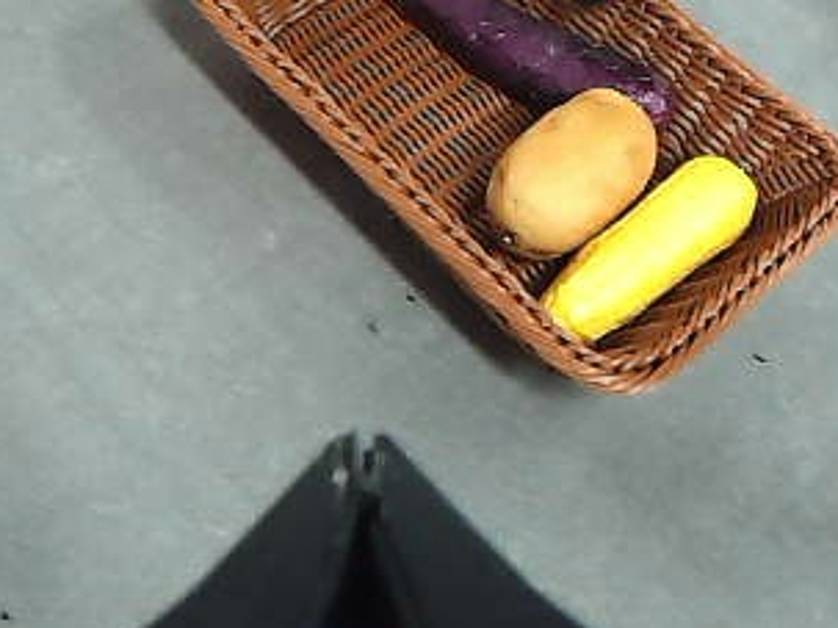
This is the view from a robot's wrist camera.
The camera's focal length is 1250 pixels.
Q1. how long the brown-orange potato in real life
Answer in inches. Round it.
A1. 3 in

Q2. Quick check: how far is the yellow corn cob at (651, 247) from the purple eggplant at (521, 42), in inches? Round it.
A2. 5 in

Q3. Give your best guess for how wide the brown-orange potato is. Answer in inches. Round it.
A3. 2 in

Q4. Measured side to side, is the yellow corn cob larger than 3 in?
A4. no

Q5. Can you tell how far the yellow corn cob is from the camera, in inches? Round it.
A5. 21 in

